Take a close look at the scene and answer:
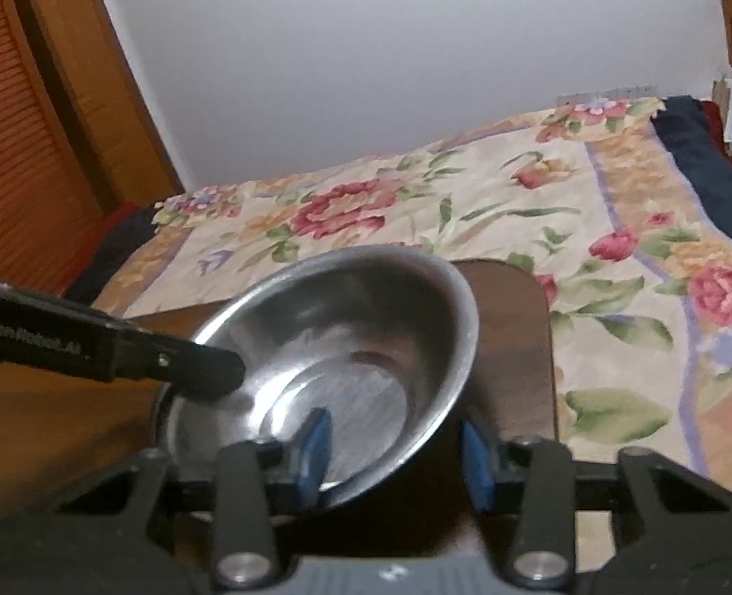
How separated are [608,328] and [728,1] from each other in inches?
65.80

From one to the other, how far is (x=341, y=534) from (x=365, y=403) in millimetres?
50

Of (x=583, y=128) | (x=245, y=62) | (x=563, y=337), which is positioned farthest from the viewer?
(x=245, y=62)

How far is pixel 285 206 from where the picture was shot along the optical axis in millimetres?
1258

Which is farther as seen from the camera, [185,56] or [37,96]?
[185,56]

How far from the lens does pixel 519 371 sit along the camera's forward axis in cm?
18.7

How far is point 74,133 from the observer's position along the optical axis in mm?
1205

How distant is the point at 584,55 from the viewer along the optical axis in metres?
1.641

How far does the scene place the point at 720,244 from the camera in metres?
0.589

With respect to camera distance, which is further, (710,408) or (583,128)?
(583,128)

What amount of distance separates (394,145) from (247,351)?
1970 mm

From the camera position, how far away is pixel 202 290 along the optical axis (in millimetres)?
1002

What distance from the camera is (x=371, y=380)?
0.185m

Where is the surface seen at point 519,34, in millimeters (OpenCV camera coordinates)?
(566, -998, 1662)

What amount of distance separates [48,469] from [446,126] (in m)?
1.959

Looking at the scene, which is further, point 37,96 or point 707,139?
point 37,96

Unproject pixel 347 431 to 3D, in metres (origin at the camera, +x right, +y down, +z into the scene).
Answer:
(-0.007, 0.046, 0.171)

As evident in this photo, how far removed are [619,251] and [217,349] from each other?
0.642m

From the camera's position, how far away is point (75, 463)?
0.237 meters

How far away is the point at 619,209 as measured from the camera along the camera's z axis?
0.748 meters

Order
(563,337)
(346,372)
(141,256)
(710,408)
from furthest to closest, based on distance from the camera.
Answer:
(141,256) > (563,337) > (710,408) > (346,372)

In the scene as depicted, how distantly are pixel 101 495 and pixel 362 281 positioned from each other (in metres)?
0.135

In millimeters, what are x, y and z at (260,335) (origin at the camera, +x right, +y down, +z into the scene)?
(-45, 16, 209)
